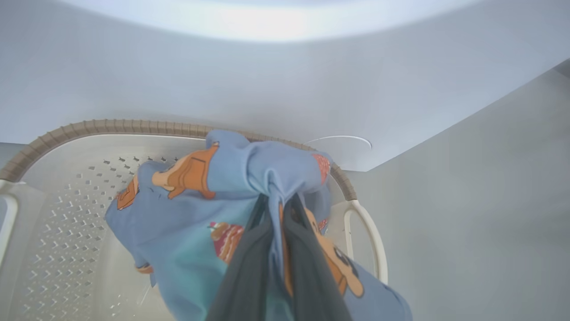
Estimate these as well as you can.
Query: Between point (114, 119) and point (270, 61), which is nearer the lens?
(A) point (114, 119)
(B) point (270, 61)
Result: (B) point (270, 61)
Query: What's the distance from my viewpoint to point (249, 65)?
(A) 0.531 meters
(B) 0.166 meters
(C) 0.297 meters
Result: (B) 0.166 meters
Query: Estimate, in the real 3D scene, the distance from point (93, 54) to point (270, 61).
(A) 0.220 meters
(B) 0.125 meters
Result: (B) 0.125 meters
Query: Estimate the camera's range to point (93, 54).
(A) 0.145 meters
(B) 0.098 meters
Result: (A) 0.145 meters
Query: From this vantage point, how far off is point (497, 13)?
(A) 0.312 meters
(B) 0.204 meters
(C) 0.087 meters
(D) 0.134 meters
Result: (D) 0.134 meters
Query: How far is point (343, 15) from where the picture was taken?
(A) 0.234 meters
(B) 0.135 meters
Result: (B) 0.135 meters
